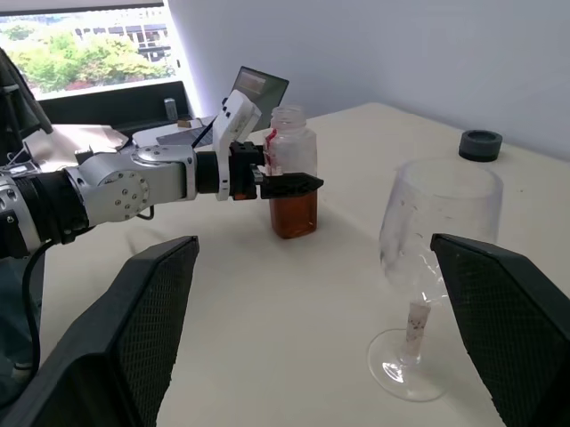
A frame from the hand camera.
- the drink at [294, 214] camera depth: 41 centimeters
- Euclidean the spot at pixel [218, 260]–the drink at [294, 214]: 10 centimeters
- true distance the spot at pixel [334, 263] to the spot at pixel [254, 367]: 15 centimeters
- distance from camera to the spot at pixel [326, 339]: 32 centimeters
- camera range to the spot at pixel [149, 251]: 8 centimeters
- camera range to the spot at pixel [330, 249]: 42 centimeters
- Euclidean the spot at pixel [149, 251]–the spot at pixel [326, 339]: 26 centimeters
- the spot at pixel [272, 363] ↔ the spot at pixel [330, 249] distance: 17 centimeters
